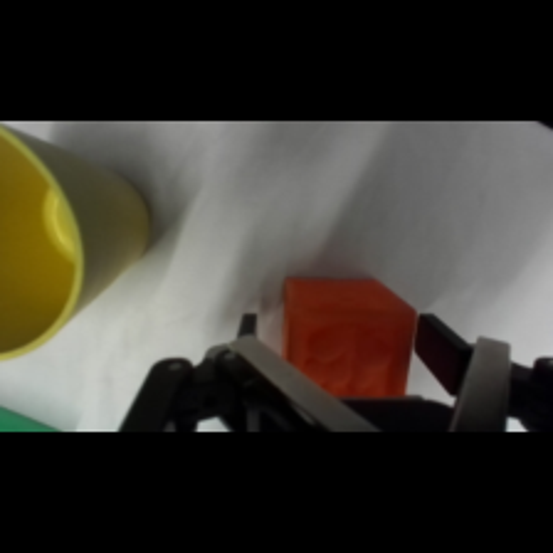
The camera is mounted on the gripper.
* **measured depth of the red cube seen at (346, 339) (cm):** 12.9
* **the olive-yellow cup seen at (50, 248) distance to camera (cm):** 16.1
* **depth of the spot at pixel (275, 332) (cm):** 18.2
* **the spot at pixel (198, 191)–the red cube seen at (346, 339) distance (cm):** 10.8
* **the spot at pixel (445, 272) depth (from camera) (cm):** 17.4
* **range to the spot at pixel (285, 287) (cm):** 16.6
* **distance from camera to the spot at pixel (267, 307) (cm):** 17.8
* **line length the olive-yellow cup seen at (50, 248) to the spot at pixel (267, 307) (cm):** 12.2
